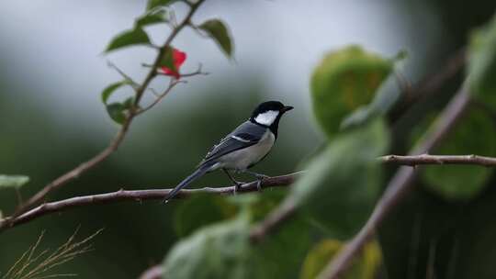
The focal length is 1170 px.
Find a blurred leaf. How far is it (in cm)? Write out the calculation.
Position in the image: (343, 181)
Endpoints: (319, 225), (378, 118)
Size in pixels = sqrt((378 - 319)**2 + (225 - 118)**2) = 122 px
True size ~ 8.1 cm
Depth = focal length * true size / size in pixels = 1170 * 8.1 / 122 = 77.7 cm
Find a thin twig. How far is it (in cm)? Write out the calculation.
Position in the image: (160, 96)
Endpoints: (136, 114), (180, 80)
Size in pixels = sqrt((180 - 136)**2 + (114 - 80)**2) = 56 px
True size ~ 5.0 cm
Depth = focal length * true size / size in pixels = 1170 * 5.0 / 56 = 104.5 cm
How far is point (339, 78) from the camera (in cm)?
79.4
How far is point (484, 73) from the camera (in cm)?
76.9
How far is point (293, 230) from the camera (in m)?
0.815
